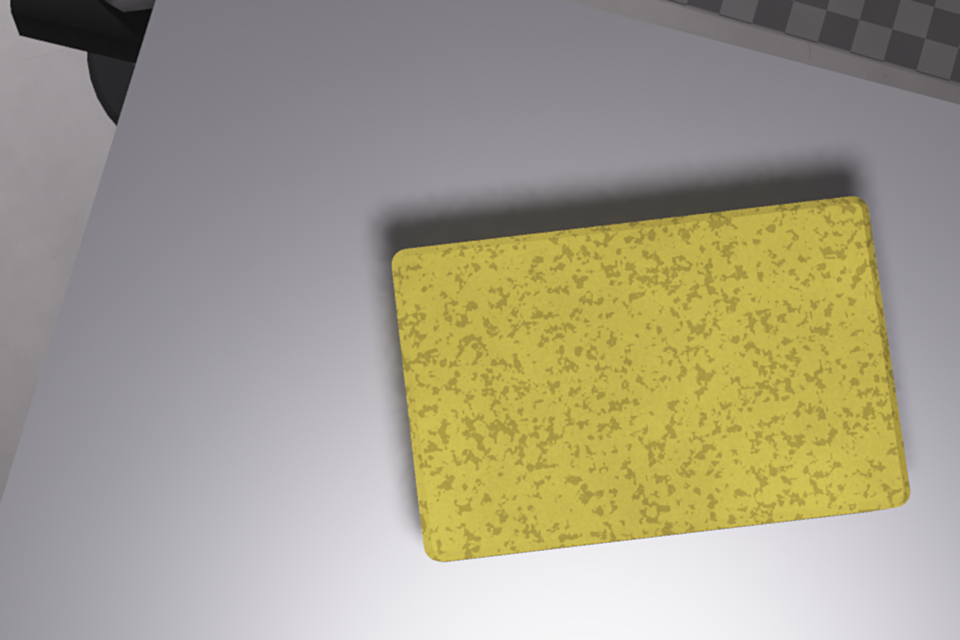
**Question:** Looking at this photo, what's the depth of the sponge at (648, 379)? Give it in mm.
**Answer:** 419 millimetres.

**Question:** Tell me the distance from the viewpoint to the spot at pixel (825, 588). Give it in mm.
**Answer:** 446 millimetres.

**Question:** What distance is the spot at pixel (842, 213) from the camera at? Give it in mm.
**Answer:** 423 millimetres.

**Question:** Please determine how far apart the spot at pixel (102, 215) and the sponge at (648, 379) are. Give it in mm.
**Answer:** 143 millimetres.

**Question:** Say the depth of the spot at pixel (719, 344). Give it in mm.
**Answer:** 420 millimetres.

**Question:** In this picture, how far from the camera is the spot at pixel (649, 151)? Give it in mm.
**Answer:** 461 millimetres.

**Question:** Check whether the distance from the camera to the spot at pixel (102, 215) exceeds 300 millimetres. Answer yes or no.
**Answer:** Yes.

